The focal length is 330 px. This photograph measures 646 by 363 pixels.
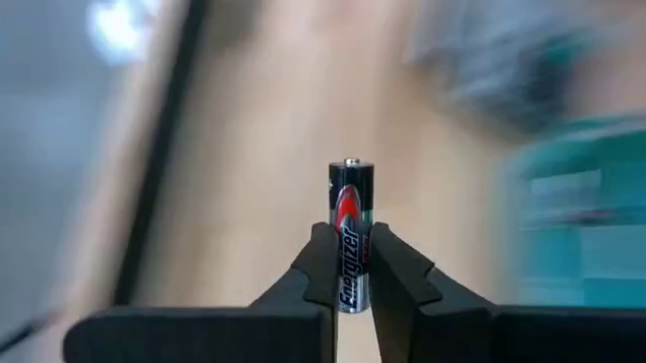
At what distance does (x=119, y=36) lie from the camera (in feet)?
0.72

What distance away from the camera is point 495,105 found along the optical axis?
0.713ft

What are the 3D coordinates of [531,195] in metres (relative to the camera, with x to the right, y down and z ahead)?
(0.151, 0.010, 0.235)

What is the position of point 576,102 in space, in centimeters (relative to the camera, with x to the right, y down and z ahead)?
(18.9, -5.9, 24.2)

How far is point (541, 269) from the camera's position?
227 millimetres

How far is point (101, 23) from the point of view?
220 mm

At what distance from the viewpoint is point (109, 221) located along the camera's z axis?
0.18 metres

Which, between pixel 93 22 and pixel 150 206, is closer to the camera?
pixel 150 206

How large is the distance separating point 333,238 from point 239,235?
0.12 metres

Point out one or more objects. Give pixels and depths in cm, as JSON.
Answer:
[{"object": "small cylindrical battery", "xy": [350, 232], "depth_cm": 9.6}]

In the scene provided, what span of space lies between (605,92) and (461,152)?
0.445 feet

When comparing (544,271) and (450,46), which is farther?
(544,271)

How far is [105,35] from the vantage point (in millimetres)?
220

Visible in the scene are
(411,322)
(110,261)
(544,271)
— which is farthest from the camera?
(544,271)

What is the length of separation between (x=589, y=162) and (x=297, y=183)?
8.54 inches

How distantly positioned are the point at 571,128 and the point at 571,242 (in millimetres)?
83

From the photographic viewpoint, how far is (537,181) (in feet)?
0.78

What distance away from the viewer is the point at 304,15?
0.750 ft
